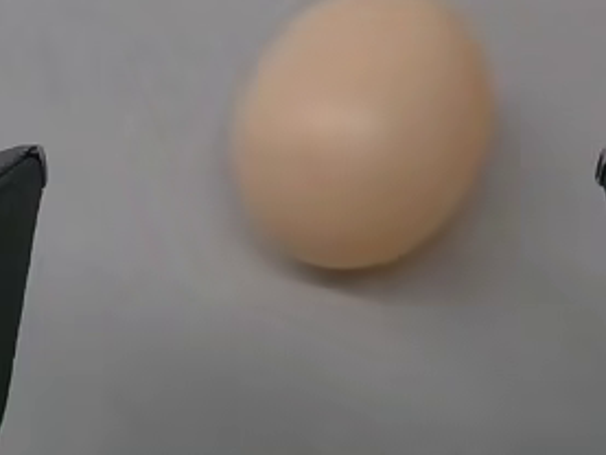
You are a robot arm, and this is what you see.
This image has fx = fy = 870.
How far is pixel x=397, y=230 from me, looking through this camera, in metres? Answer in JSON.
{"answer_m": 0.136}
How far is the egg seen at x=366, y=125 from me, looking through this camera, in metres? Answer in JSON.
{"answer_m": 0.129}
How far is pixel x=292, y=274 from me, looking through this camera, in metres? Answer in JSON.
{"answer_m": 0.148}
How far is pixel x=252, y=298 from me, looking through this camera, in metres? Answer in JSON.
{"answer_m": 0.145}
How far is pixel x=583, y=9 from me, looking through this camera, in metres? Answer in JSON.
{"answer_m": 0.180}
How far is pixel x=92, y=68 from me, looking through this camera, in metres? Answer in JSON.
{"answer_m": 0.174}
